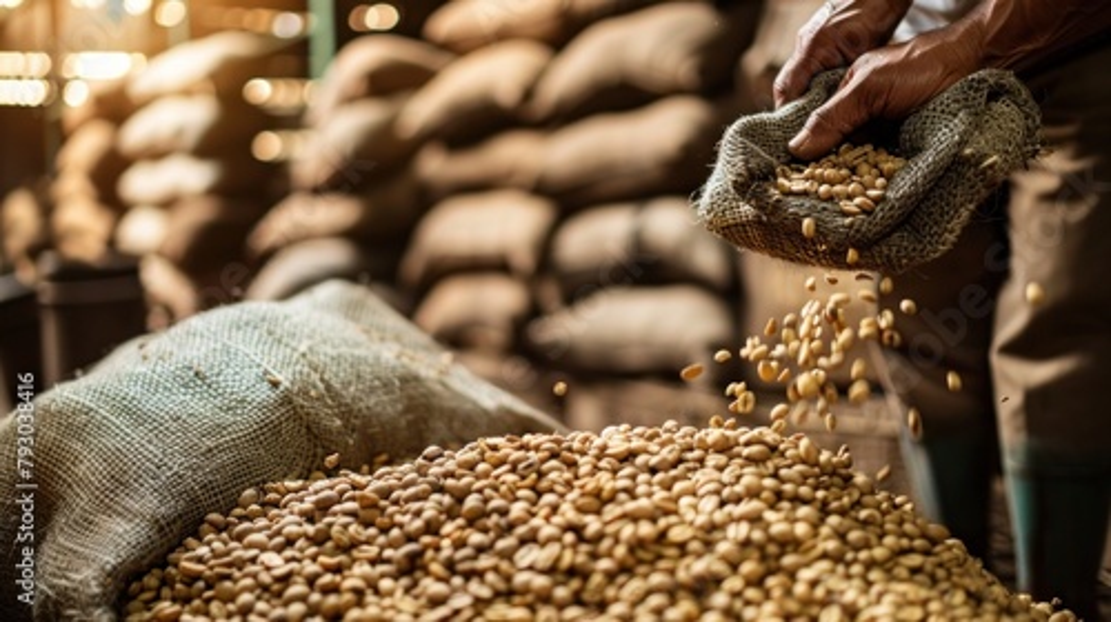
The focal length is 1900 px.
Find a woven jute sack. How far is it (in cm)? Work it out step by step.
Pixel: (916, 194)
Endpoints: (698, 216), (1036, 136)
Apparent size = sqrt((1036 - 698)^2 + (216 - 136)^2) = 347 px
True size ≈ 28.0 cm
Depth = focal length * true size / apparent size = 1900 * 28.0 / 347 = 153.3 cm
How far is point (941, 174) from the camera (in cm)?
150.3
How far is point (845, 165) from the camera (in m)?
1.573
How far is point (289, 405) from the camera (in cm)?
162.1
